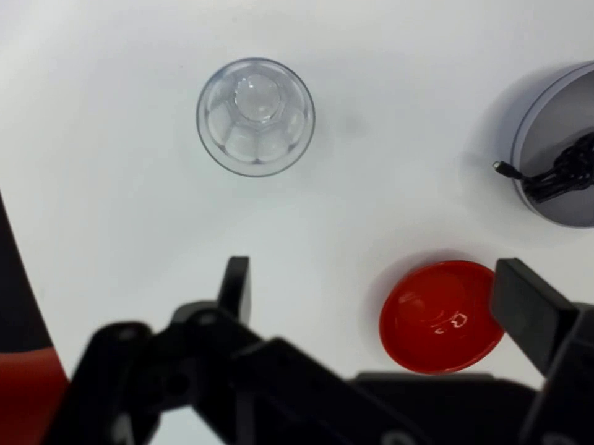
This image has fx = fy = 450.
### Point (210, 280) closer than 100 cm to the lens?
yes

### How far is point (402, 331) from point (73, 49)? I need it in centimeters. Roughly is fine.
The distance is about 51 cm.

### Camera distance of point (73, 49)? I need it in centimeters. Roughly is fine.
47 cm or so.

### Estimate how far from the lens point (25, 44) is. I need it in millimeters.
464 mm from the camera.

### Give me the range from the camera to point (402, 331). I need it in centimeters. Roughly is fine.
Close to 60 cm.

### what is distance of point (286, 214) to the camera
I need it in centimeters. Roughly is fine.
Approximately 55 cm.

